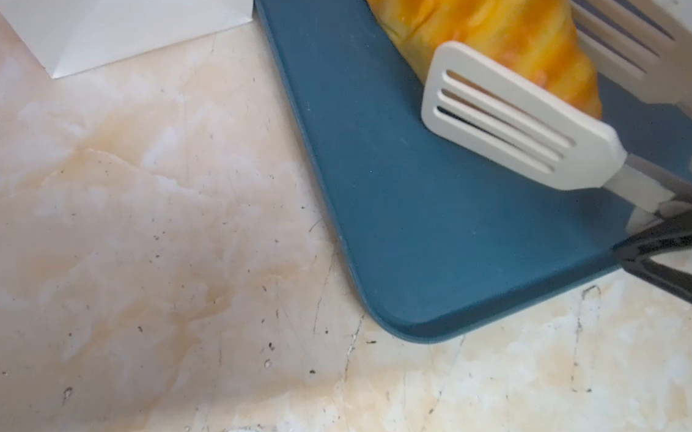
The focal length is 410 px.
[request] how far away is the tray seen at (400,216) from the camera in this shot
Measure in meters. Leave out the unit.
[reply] 0.226
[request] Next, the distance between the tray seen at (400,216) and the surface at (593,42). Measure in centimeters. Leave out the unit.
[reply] 12.7
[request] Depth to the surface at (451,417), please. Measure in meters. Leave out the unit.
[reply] 0.210
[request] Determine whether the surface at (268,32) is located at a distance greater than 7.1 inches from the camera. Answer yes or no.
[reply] Yes.
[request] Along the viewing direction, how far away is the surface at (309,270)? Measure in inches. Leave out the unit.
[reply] 8.3
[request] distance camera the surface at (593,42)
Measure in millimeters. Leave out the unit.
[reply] 230
